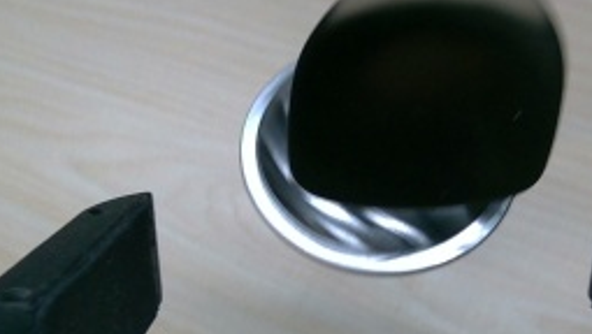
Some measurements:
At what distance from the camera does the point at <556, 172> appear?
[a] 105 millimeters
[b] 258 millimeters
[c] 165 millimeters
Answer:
[b] 258 millimeters
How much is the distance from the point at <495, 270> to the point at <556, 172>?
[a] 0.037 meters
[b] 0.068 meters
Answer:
[b] 0.068 meters
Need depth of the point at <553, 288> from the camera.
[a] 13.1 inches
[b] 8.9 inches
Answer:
[b] 8.9 inches
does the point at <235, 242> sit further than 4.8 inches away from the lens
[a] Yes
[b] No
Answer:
[a] Yes
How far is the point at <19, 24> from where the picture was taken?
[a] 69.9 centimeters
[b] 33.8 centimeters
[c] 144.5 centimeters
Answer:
[b] 33.8 centimeters
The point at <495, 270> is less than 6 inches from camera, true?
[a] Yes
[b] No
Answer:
[b] No
